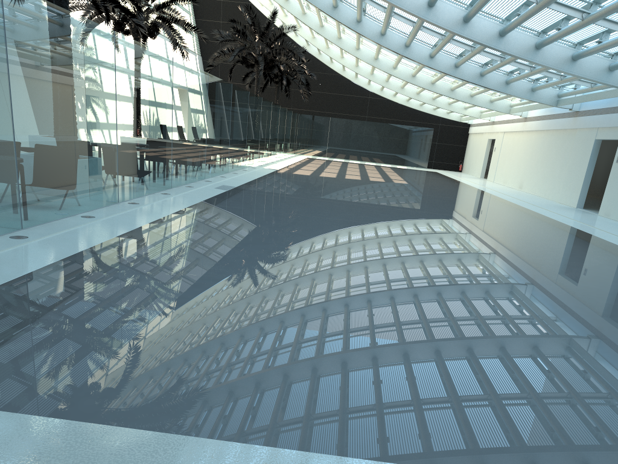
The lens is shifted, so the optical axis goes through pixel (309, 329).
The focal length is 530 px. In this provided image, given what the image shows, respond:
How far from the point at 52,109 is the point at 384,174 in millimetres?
20843

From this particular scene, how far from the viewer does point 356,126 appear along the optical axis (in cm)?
3593

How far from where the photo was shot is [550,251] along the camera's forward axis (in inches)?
367

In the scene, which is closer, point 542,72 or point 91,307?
point 91,307

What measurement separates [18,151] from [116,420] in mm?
4942

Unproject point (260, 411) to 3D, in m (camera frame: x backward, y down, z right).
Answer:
(-3.01, 0.47, -0.28)

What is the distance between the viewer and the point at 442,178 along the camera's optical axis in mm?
28103

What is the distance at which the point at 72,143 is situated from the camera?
738 centimetres

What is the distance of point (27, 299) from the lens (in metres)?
4.33

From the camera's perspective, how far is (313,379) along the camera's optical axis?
11.4 ft

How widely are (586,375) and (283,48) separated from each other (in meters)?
26.1

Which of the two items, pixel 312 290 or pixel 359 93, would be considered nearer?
pixel 312 290

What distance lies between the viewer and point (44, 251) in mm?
5753

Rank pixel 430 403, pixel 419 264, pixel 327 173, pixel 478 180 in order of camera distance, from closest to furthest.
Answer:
pixel 430 403, pixel 419 264, pixel 327 173, pixel 478 180

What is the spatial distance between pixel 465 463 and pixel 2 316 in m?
3.42

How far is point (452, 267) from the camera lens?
7.19 m

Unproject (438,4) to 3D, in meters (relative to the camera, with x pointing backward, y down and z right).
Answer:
(-12.96, -8.01, 3.19)

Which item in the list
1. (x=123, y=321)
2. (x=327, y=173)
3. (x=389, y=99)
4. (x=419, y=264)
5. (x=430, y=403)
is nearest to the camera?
(x=430, y=403)

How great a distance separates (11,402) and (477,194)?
786 inches

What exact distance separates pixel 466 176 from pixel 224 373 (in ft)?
107

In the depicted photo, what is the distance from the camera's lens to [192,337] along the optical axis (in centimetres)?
394

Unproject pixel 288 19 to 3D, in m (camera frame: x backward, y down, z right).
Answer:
(-29.41, -17.33, -1.13)

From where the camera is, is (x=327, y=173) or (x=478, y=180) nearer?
(x=327, y=173)
